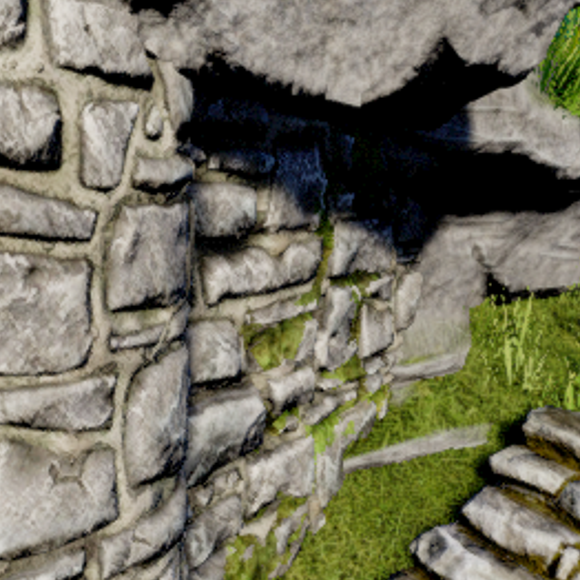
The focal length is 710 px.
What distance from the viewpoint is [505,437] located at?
461 centimetres

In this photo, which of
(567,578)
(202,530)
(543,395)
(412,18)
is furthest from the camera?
(543,395)

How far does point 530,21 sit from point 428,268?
2163mm

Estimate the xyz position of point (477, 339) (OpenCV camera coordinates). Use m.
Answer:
(1.41, 0.38, 5.18)

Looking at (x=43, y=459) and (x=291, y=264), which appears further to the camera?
(x=291, y=264)

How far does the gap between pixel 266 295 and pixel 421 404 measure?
1746mm

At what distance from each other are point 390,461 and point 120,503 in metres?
2.32

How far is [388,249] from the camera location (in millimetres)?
4386

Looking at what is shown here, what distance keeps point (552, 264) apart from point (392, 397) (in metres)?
1.71

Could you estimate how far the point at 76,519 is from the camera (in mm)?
2187

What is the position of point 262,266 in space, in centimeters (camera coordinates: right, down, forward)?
(-10, -7, 331)

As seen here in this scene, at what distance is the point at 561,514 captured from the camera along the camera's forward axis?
3802mm

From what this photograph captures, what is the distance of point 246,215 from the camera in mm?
3131

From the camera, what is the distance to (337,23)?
107 inches

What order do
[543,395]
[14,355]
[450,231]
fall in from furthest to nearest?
[450,231], [543,395], [14,355]

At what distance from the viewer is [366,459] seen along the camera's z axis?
4233mm

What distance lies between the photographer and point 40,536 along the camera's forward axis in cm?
212

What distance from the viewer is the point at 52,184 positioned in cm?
220

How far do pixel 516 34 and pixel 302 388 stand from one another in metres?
1.87

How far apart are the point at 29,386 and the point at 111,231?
515mm

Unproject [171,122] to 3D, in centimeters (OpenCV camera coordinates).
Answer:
(-34, -49, 252)

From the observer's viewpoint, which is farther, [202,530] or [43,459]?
[202,530]

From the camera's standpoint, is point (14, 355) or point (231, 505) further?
point (231, 505)
